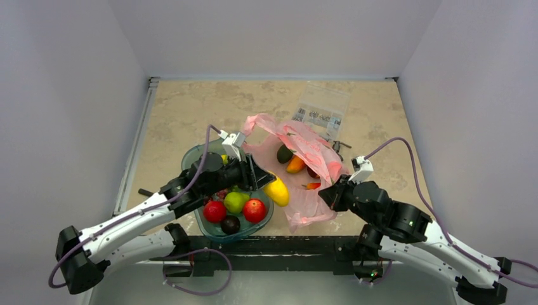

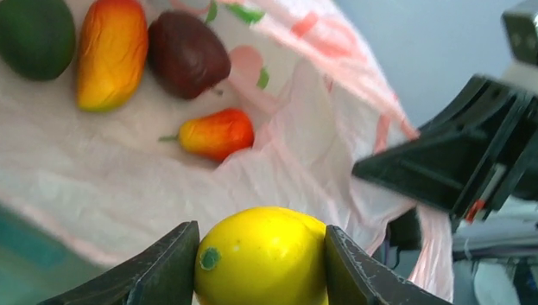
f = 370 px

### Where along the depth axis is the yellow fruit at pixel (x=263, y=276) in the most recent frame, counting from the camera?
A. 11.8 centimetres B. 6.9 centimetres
A

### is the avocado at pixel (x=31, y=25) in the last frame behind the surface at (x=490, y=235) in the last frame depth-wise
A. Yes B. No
B

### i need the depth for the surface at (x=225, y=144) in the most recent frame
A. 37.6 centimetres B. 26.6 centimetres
A

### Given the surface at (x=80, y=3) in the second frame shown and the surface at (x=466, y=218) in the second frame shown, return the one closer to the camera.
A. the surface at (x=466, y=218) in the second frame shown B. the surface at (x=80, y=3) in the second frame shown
A

